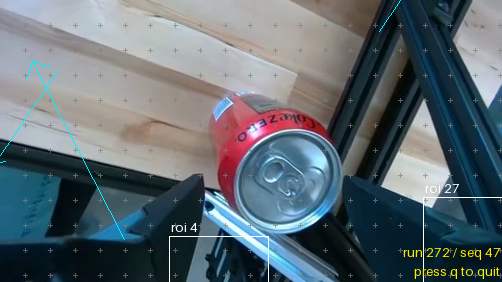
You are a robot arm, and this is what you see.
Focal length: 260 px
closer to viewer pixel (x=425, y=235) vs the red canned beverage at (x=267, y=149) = Pixel (x=425, y=235).
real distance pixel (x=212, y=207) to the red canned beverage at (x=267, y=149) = 145 mm.
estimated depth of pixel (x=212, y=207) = 241 mm.
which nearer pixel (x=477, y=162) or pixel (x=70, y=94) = Pixel (x=477, y=162).
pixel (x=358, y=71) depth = 236 mm.
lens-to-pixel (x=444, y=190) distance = 305 mm.
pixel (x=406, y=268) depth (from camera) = 69 mm.
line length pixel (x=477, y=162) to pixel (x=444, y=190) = 209 mm.
